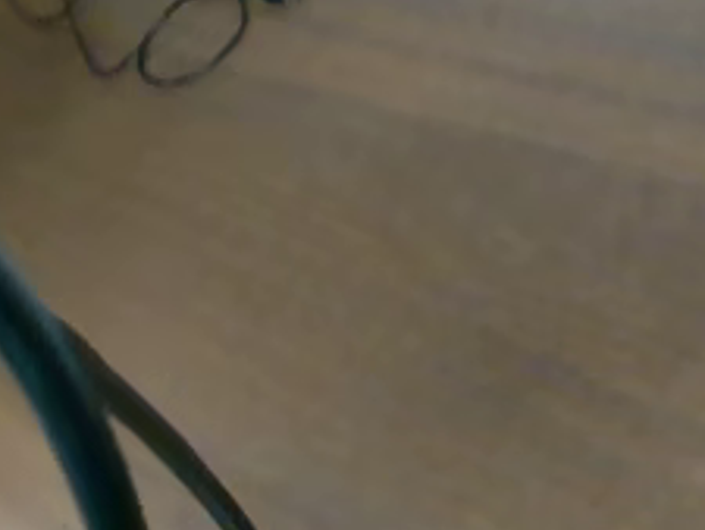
[request] Which sits closer to the camera, the spot at (349, 177) or the spot at (628, 186), in this frame?
[reply] the spot at (628, 186)
[request] Which sits closer to the camera, the spot at (578, 312) or the spot at (183, 340), in this frame?
[reply] the spot at (578, 312)
[request] Which sits closer to the camera, the spot at (95, 208) or the spot at (286, 481), in this frame?
[reply] the spot at (286, 481)
[request] I want to know how far the spot at (556, 139) is from the camera.
[reply] 55.4 cm
[request] Estimate the distance that separates the spot at (286, 481) and the spot at (578, 312).
[reply] 16.0 cm
[request] Measure how far the spot at (556, 139) and the spot at (95, 208) are from each other.
[reply] 31.0 cm
[request] Can you measure the spot at (183, 340) to the spot at (628, 186)?
[reply] 25.1 cm
